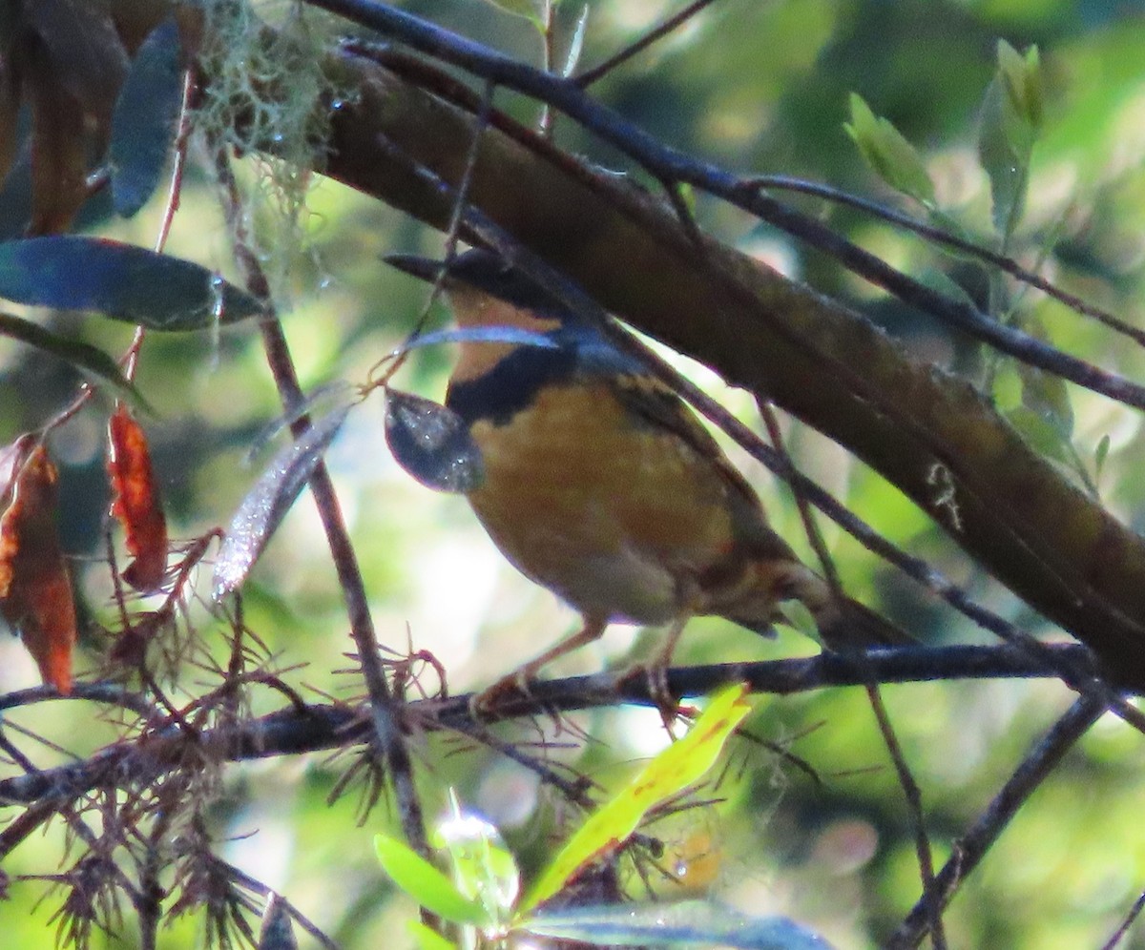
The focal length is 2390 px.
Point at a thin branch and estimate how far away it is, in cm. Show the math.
Location: (337, 538)
Endpoints: (217, 149), (428, 853)
Apparent span = sqrt((428 - 217)^2 + (853 - 149)^2) = 735 px
True span ≈ 24.2 cm
Distance = focal length * true span / apparent span = 2390 * 24.2 / 735 = 78.7 cm
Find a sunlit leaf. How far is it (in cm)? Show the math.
Location: (643, 792)
Endpoints: (520, 911), (744, 691)
Apparent span = sqrt((744 - 520)^2 + (911 - 691)^2) = 314 px
True span ≈ 8.8 cm
Distance = focal length * true span / apparent span = 2390 * 8.8 / 314 = 67.0 cm
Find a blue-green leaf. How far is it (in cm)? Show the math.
Location: (145, 118)
Endpoints: (125, 216), (168, 17)
Apparent span = sqrt((168 - 125)^2 + (216 - 17)^2) = 204 px
True span ≈ 6.6 cm
Distance = focal length * true span / apparent span = 2390 * 6.6 / 204 = 77.3 cm
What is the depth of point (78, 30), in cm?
80.6
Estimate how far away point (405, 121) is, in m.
0.848
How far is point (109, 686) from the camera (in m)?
0.858
